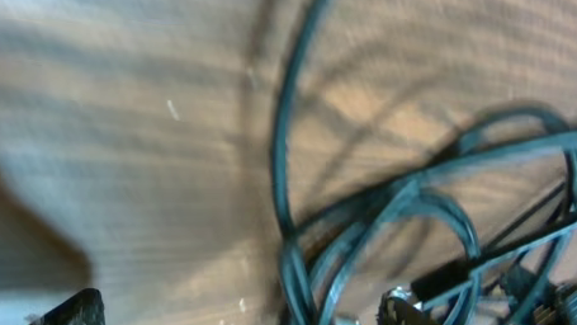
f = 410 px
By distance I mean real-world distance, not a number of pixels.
Can you measure pixel column 415, row 206 to pixel column 370, row 154?
=> approximately 5.4 cm
Relative to the camera, is pixel column 272, row 52 nearer than pixel column 467, row 183? (Y/N)
=> Y
Pixel column 433, row 98 or pixel column 79, row 302: which one is nearer the camera?
=> pixel column 79, row 302
Find the distance between pixel column 176, row 315 and the camera.
=> approximately 12.5 cm
distance from camera to pixel column 415, row 206?
=> approximately 18.3 cm
Does pixel column 370, row 154 sit beyond the 9 cm mark from the camera? (Y/N)
=> Y
